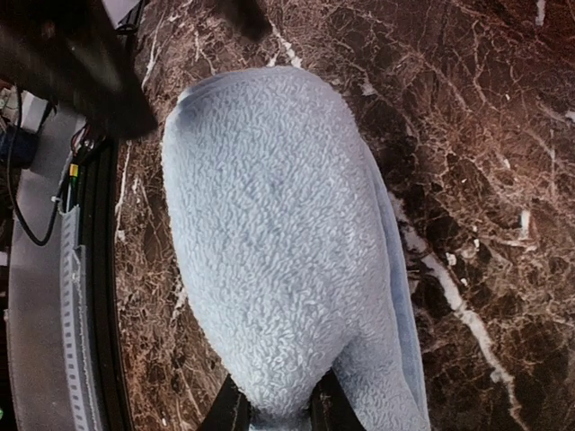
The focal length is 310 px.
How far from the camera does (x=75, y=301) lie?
9.68 inches

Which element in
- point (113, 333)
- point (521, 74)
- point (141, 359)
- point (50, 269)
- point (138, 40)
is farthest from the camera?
point (138, 40)

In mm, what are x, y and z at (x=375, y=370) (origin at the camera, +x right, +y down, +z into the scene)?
(26, 42, 75)

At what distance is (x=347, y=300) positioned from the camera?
7.4 centimetres

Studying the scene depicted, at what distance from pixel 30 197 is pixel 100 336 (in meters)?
0.413

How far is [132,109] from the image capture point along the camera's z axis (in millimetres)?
63

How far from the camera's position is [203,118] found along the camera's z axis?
84 mm

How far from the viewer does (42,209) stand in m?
0.377

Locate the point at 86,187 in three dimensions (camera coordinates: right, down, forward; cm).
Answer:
(-20.8, -3.1, 28.8)

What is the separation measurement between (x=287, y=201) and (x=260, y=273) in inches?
0.77

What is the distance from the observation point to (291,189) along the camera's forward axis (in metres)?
0.079

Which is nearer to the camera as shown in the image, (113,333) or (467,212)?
(467,212)

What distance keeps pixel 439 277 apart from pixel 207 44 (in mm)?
239

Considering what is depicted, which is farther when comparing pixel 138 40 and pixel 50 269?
pixel 138 40

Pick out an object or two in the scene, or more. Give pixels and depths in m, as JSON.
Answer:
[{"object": "towel", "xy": [269, 233], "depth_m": 0.076}]

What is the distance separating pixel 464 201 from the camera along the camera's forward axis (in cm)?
10.6

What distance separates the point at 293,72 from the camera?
0.289 feet

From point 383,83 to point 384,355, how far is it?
12.0cm
